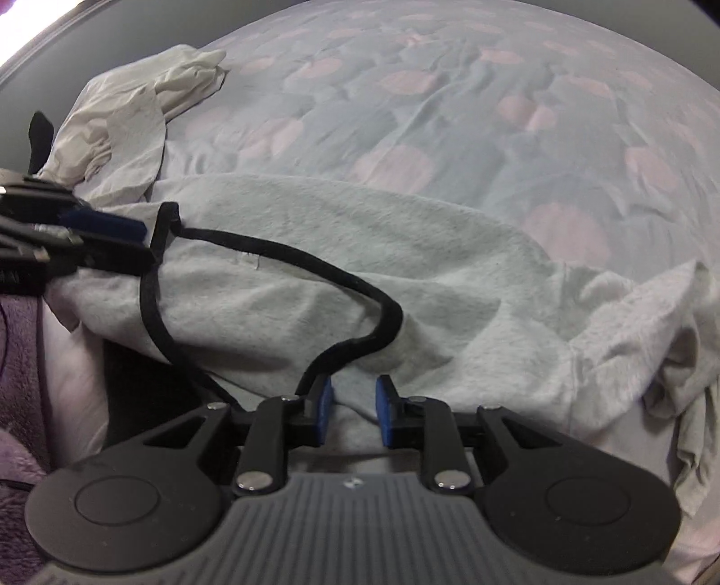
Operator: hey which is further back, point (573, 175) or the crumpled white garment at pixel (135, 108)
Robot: crumpled white garment at pixel (135, 108)
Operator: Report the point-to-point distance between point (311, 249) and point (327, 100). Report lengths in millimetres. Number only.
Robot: 230
